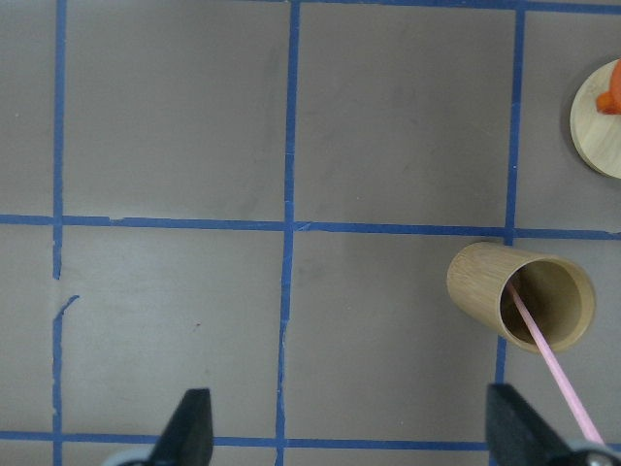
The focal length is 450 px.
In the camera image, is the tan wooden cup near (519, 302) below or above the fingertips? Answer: In the camera image, the tan wooden cup near (519, 302) is above the fingertips.
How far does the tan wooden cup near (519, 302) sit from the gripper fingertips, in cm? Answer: The fingertips are 29.9 centimeters from the tan wooden cup near (519, 302).
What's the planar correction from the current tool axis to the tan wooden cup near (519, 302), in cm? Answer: In the end effector's frame, pointing the fingers straight at the tan wooden cup near (519, 302) calls for a shift of 17.3 centimeters right and 3.1 centimeters down.
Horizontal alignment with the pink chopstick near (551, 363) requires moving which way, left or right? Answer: Right, judging by the image.
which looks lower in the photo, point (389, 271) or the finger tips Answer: The finger tips are lower in the photo.
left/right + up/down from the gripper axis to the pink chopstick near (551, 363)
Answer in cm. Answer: The sideways and vertical offset from the gripper's axis to the pink chopstick near (551, 363) is 17.3 centimeters right and 6.4 centimeters down.
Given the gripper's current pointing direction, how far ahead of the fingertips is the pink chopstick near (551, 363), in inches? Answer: 7.2 inches along the approach axis.
